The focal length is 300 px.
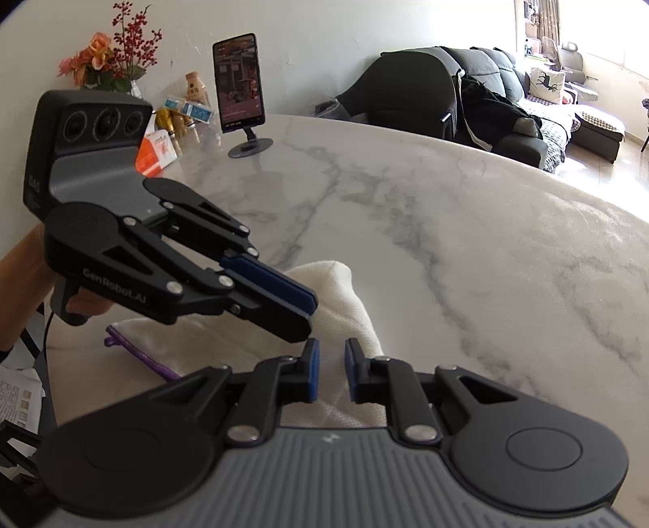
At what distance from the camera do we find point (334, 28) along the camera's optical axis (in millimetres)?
928

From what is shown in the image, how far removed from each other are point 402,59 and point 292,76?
423 mm

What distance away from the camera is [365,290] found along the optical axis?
0.737 ft

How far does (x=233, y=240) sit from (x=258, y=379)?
0.117m

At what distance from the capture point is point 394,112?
1045 millimetres

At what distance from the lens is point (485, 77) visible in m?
1.480

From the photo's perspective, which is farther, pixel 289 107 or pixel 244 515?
pixel 289 107

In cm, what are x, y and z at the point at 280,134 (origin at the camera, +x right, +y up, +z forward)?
(-10.1, 25.9, 52.3)

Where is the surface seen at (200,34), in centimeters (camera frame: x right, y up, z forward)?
(-40.2, 71.2, 62.9)

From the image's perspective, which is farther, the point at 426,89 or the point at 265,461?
the point at 426,89

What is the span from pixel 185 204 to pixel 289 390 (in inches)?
5.95

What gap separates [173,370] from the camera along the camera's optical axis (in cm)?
18.7

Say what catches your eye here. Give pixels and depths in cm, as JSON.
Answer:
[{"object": "cream-white towel", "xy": [337, 309], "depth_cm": 18.3}, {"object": "marble counter", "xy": [467, 228], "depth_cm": 26.0}]

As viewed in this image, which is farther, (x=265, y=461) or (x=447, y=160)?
(x=447, y=160)

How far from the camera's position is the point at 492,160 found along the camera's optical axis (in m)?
0.354

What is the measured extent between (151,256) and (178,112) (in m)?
0.751

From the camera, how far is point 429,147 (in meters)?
0.398

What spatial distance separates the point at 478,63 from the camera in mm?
1453
